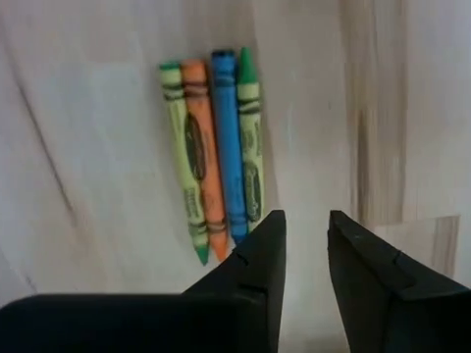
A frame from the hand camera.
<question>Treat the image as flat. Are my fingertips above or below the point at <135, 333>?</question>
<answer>Above.</answer>
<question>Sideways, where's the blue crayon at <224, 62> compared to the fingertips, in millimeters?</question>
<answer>Left 32 millimeters.</answer>
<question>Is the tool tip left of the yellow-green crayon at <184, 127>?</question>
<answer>No.</answer>
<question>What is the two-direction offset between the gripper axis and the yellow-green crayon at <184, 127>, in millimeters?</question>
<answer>Left 48 millimeters, up 29 millimeters.</answer>
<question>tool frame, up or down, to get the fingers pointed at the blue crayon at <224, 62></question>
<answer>Up.</answer>
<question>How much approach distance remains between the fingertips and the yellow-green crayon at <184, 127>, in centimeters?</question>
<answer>2.7 centimeters.</answer>
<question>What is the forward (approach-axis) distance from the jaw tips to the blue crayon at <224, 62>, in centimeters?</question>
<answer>2.8 centimeters.</answer>
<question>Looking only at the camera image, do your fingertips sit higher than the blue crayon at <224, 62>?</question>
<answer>No.</answer>
